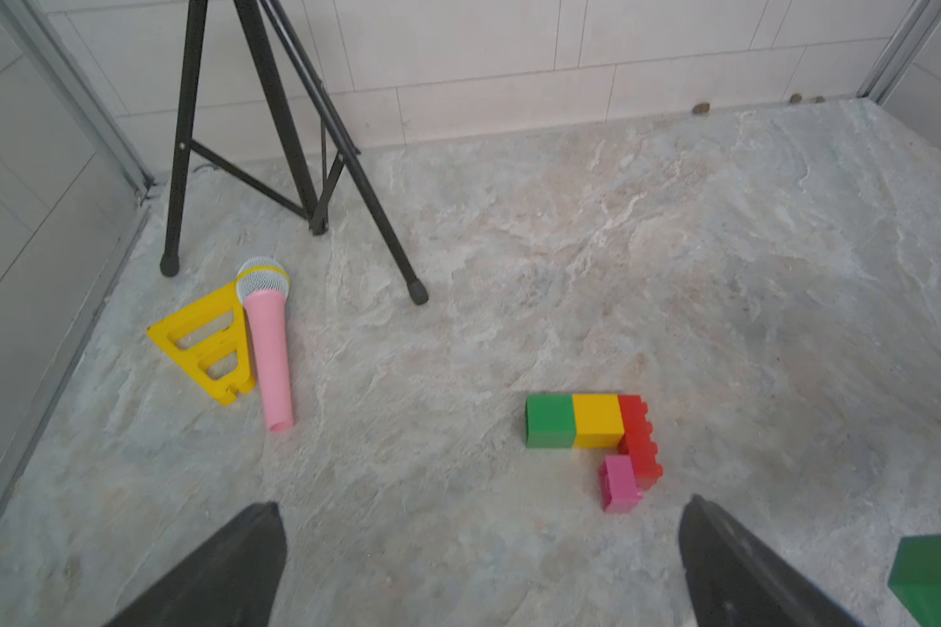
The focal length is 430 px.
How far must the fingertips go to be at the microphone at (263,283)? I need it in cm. 40.2
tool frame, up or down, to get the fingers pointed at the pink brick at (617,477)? down
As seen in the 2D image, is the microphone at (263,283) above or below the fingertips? above
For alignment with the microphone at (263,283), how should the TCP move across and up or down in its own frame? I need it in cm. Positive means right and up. (-21.9, -11.3)
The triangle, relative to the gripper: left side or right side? left
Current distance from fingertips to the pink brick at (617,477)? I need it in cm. 25.9
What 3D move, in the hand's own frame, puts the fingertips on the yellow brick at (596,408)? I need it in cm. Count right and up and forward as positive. (9.2, -16.1, 20.3)
